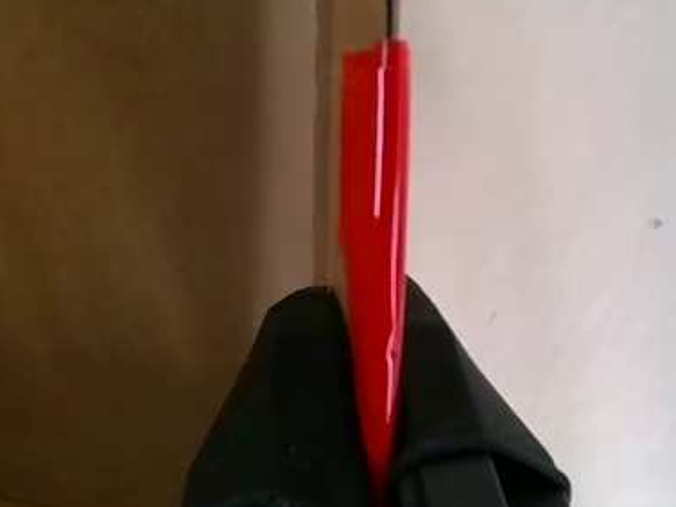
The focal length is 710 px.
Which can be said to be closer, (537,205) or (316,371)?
(316,371)

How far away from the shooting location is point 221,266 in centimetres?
15.5

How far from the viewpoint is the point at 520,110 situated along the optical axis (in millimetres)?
156

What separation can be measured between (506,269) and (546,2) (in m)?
0.059

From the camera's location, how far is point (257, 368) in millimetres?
68

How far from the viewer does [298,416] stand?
0.206 ft

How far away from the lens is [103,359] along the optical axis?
167mm

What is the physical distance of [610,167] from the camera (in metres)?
0.158

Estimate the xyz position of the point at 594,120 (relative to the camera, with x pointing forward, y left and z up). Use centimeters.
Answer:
(15.5, -5.5, 2.9)

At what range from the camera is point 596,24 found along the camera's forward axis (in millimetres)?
150

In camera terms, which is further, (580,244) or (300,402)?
(580,244)

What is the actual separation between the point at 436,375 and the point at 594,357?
4.54 inches

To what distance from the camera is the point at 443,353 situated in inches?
2.71

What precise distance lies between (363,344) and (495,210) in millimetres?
103

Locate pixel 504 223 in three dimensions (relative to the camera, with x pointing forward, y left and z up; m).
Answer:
(0.163, -0.037, 0.007)

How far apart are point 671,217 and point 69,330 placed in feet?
0.461

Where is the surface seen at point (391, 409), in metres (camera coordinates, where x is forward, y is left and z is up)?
(0.065, -0.005, -0.014)

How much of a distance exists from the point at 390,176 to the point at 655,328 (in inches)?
4.94

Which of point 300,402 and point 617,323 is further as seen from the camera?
point 617,323

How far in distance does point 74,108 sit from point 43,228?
0.097 feet

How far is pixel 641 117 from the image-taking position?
155 millimetres
